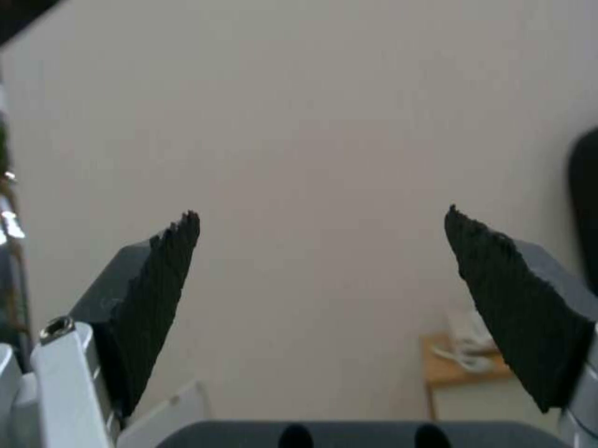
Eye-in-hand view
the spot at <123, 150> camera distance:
1.54 meters
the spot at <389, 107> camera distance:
1.14 meters
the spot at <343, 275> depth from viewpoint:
1.20 meters
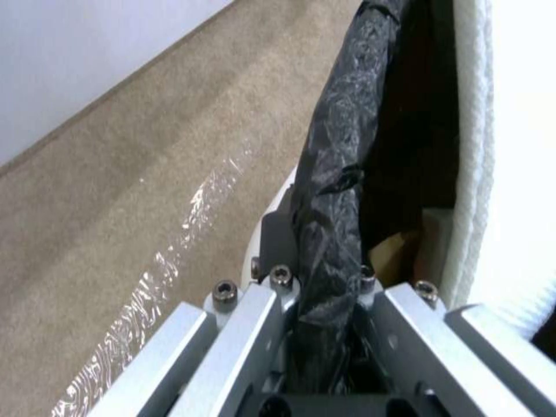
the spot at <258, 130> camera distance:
0.60 meters
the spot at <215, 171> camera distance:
0.53 meters
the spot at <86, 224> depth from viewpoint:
0.42 meters
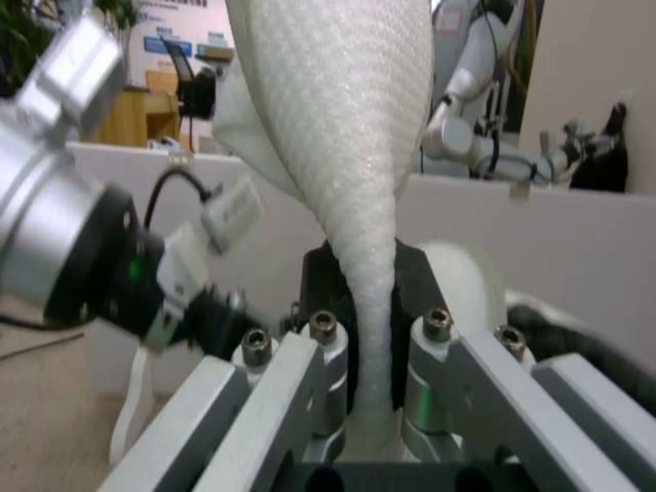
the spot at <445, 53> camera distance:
1.10 meters
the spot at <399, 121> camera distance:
0.11 meters
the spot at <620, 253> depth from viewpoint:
0.75 meters
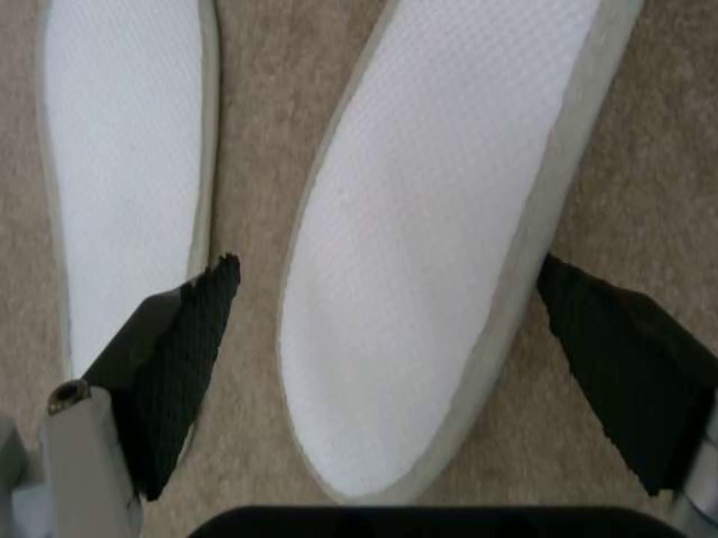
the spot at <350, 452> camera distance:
0.17 meters
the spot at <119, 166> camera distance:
0.21 meters
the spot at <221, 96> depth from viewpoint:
0.22 meters
